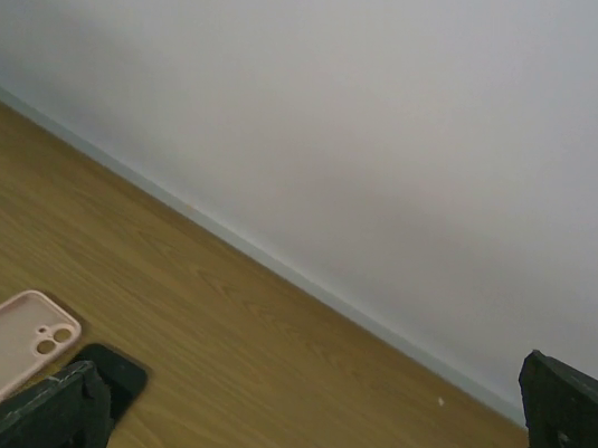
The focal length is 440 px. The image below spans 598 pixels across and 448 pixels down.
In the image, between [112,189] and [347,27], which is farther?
[112,189]

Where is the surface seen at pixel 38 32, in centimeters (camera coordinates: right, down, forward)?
(-33.2, -24.4, 56.9)

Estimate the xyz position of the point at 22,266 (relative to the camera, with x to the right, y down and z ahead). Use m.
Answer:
(-0.294, 0.045, 0.472)

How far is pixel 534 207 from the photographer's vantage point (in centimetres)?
39.7

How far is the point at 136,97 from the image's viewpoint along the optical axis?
55.4cm

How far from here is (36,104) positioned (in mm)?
654

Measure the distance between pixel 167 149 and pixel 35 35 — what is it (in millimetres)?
221

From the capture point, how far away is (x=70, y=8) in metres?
0.520

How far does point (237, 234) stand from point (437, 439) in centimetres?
35.5

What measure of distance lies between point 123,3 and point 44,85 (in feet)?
0.730

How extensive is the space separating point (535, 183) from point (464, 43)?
0.459 feet

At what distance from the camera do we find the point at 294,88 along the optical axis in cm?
44.3

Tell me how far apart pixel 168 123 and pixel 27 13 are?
0.224 metres

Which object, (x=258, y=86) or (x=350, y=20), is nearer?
(x=350, y=20)

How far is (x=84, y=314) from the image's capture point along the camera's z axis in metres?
0.455

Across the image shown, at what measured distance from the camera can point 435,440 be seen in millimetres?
468

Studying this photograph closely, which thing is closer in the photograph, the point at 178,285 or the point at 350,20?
the point at 350,20

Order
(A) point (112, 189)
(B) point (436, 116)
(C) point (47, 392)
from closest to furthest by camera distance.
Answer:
1. (C) point (47, 392)
2. (B) point (436, 116)
3. (A) point (112, 189)

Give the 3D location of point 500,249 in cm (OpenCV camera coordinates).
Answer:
(20.5, 2.6, 43.8)

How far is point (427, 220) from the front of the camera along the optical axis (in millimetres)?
458

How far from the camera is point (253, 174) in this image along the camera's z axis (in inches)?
21.09

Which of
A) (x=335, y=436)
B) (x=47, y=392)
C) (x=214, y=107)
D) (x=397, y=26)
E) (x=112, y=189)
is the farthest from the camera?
(x=112, y=189)

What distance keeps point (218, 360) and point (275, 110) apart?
0.893ft
